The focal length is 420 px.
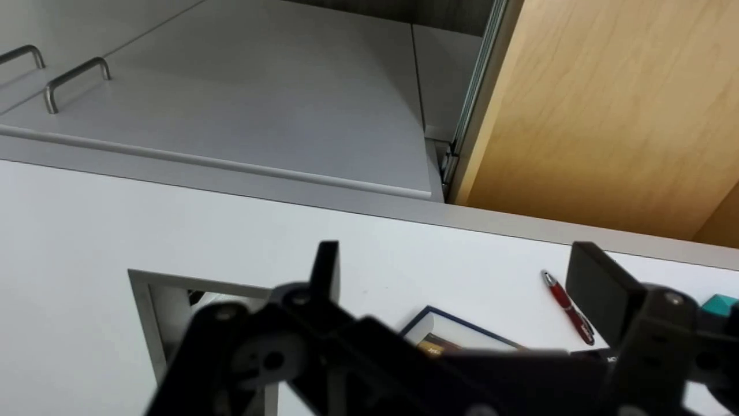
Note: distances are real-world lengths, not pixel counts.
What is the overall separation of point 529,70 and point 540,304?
10.27 inches

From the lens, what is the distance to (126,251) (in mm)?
446

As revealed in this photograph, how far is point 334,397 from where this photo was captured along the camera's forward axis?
0.324ft

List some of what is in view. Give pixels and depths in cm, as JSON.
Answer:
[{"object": "blue-and-brown book", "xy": [464, 337], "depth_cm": 47.6}]

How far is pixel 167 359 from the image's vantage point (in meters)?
0.56

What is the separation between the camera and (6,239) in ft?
1.45

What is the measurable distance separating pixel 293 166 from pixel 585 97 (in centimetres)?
34.3

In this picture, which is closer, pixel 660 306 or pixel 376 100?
pixel 660 306

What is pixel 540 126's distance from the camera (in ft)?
1.69

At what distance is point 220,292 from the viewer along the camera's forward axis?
0.48 metres

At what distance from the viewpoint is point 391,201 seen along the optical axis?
430mm

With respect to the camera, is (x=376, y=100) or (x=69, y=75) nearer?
(x=69, y=75)

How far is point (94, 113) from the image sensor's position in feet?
1.55

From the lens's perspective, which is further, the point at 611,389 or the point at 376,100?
the point at 376,100

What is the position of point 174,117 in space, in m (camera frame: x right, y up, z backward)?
(-0.234, 0.108, -0.497)

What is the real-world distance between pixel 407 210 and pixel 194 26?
608 mm

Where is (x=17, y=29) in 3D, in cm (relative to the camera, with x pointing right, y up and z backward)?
(-52.5, 26.5, -62.5)

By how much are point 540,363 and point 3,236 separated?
54.3 centimetres
